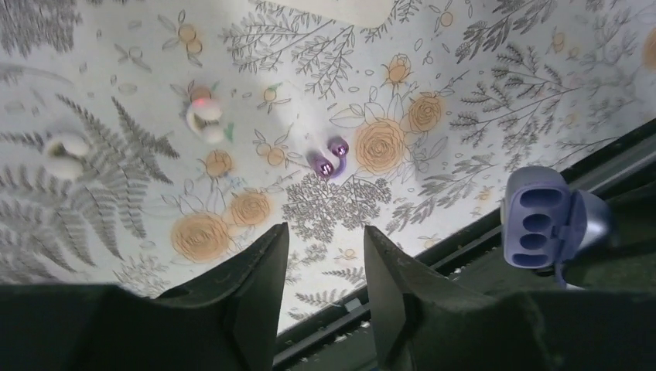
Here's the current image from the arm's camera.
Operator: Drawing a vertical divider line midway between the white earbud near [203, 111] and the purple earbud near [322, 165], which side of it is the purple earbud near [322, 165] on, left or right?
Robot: right
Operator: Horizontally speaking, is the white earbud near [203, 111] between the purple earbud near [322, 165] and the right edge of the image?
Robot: no
